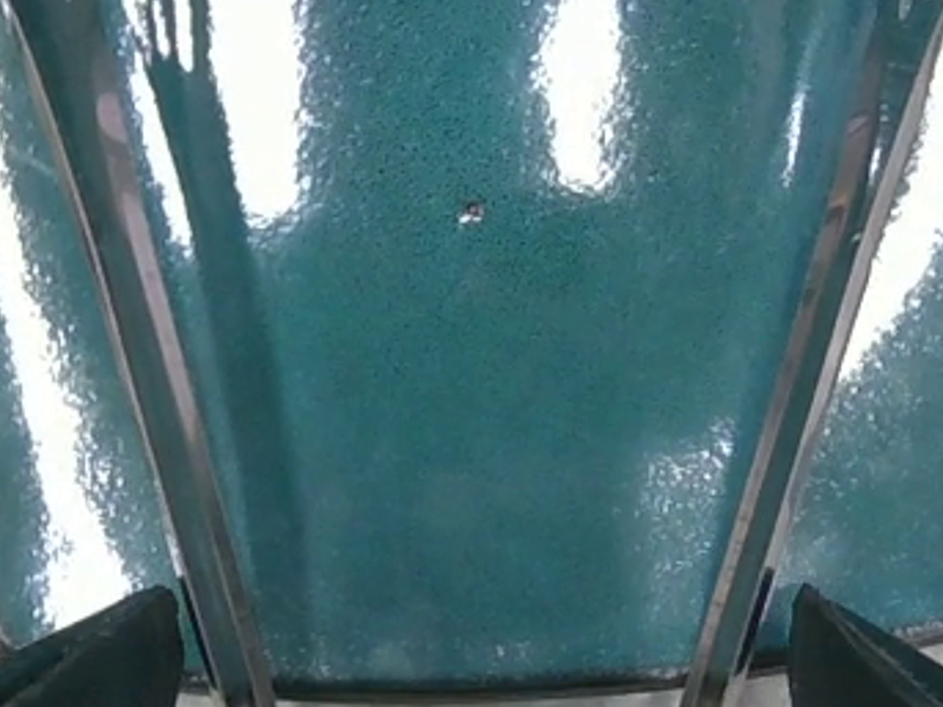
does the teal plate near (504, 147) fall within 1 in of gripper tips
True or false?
false
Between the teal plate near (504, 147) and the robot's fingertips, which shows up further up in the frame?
the teal plate near (504, 147)
